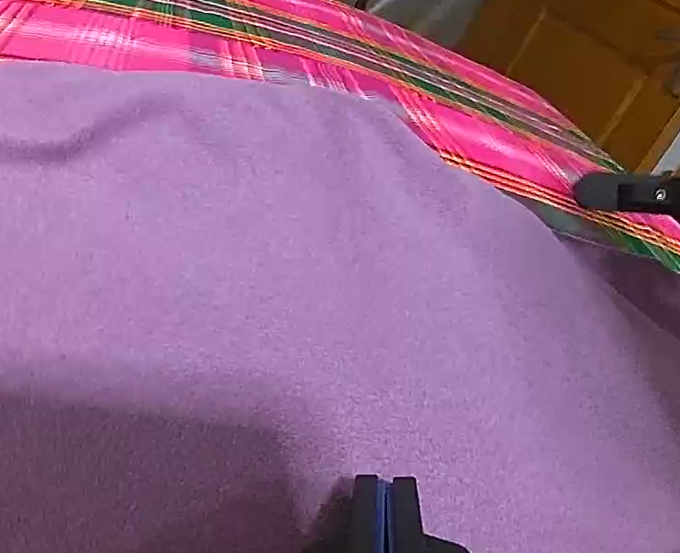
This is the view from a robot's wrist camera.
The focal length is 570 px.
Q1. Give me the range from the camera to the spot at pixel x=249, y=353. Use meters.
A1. 0.135 meters

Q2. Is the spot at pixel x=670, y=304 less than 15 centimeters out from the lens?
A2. no

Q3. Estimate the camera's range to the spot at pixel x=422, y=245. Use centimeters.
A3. 19.6 centimeters

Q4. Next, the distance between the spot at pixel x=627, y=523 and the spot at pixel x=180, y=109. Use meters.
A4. 0.202 meters

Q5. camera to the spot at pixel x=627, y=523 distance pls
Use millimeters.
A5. 144 millimeters

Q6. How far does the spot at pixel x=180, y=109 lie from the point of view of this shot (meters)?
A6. 0.191 meters

